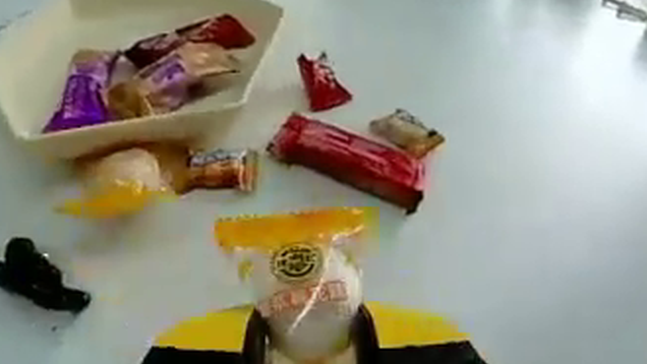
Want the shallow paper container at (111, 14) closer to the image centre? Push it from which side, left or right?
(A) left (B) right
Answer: A
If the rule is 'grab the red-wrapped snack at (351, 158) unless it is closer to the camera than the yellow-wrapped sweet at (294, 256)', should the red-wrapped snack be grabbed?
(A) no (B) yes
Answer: B
